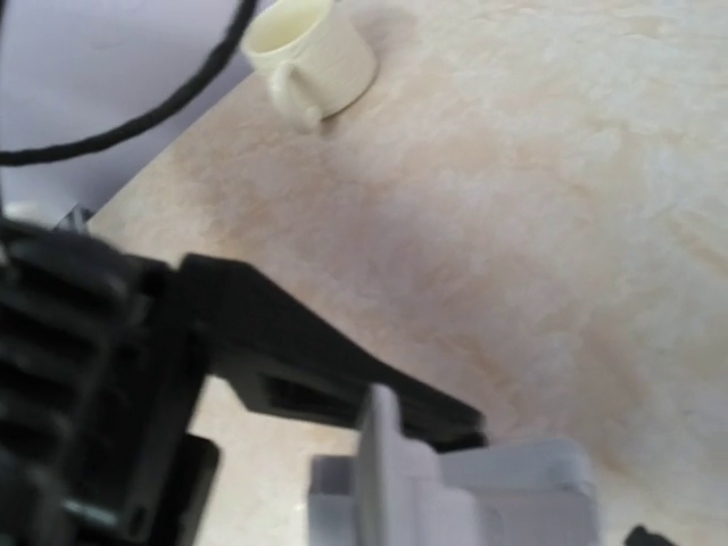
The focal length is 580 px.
Looking at this photo, is the spot at column 325, row 283 or the spot at column 506, row 402 farther from where the picture was taken?
the spot at column 325, row 283
Looking at this photo, is the spot at column 523, row 394 or the spot at column 622, row 501 farther from where the picture was taken?
the spot at column 523, row 394
Looking at this photo, is the spot at column 159, row 410 or the spot at column 542, row 309 farther from where the picture was taken?
the spot at column 542, row 309
